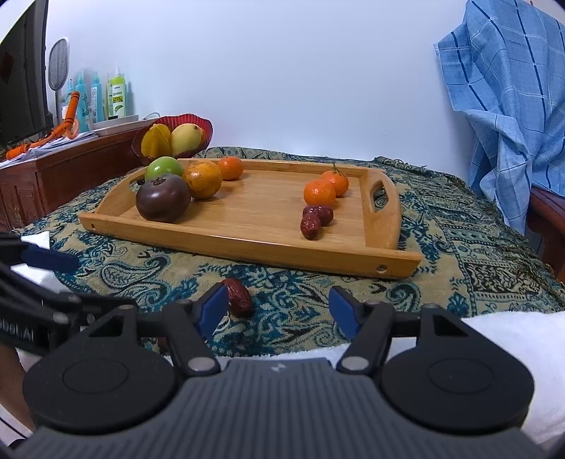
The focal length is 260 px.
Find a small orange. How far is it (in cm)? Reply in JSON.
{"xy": [232, 168], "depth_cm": 38.8}
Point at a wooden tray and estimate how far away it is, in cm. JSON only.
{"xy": [247, 244], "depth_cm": 21.6}
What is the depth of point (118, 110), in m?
0.688
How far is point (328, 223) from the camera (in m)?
0.266
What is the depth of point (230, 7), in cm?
60.2
